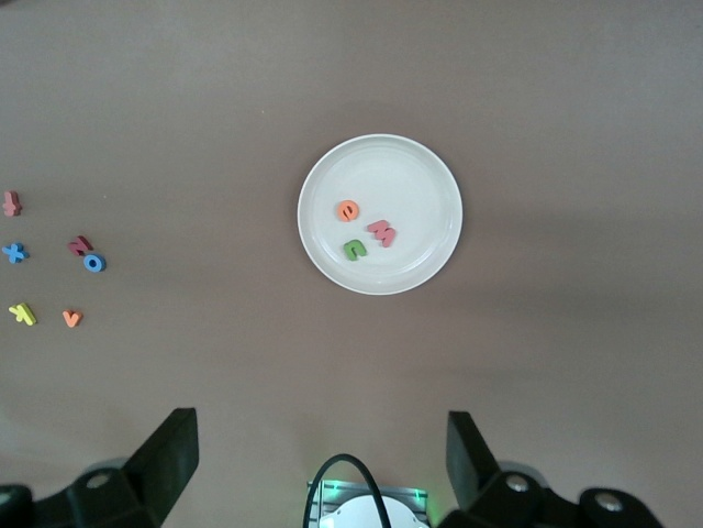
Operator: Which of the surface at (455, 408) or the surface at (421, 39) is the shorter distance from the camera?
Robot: surface at (421, 39)
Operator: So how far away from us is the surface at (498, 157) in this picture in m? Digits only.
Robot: 0.505
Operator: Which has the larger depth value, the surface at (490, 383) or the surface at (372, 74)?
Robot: surface at (490, 383)
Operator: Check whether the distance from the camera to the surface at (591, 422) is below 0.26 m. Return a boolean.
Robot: False
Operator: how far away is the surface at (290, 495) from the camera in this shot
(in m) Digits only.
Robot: 0.709
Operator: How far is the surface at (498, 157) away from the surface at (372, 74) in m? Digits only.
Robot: 0.176
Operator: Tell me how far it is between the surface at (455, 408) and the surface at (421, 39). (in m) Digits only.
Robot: 0.495
